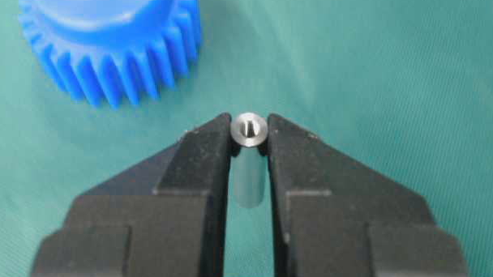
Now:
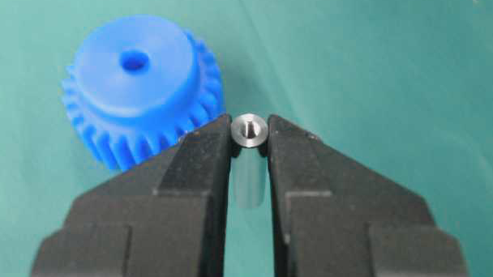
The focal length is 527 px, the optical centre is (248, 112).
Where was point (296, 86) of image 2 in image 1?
[281, 11]
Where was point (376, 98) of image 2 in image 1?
[368, 24]
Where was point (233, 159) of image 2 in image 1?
moved
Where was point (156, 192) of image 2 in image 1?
on the gripper
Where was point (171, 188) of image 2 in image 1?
on the gripper
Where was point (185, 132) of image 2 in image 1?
[156, 53]
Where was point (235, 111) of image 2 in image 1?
[214, 37]
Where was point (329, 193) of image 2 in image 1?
on the gripper
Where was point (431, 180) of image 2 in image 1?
[427, 110]
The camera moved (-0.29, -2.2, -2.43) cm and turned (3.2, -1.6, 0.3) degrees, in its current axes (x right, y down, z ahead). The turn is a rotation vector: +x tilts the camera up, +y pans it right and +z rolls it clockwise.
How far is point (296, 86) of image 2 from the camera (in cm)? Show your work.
Match in image 1: (281, 11)
Lens distortion: small
Without the rotation = (281, 11) rotated by (-3.2, 1.6, -0.3) degrees = (295, 41)
Disparity in y = 41 - 86 = -45 px
Pixels from centre = 41 - 112 = -71 px
Depth = (focal length * move down - pixels from centre * move ahead) / disparity = (527 * (-2.2) - (-71) * (-2.43)) / (-45) = (-1159.4 - 172.53) / (-45) = -1331.93 / (-45) = 29.6 cm
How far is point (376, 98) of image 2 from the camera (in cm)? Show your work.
Match in image 1: (368, 24)
Lens distortion: small
Without the rotation = (368, 24) rotated by (-3.2, 1.6, -0.3) degrees = (382, 53)
Disparity in y = 53 - 98 = -45 px
Pixels from centre = 53 - 112 = -59 px
Depth = (focal length * move down - pixels from centre * move ahead) / disparity = (527 * (-2.2) - (-59) * (-2.43)) / (-45) = (-1159.4 - 143.37) / (-45) = -1302.77 / (-45) = 29.0 cm
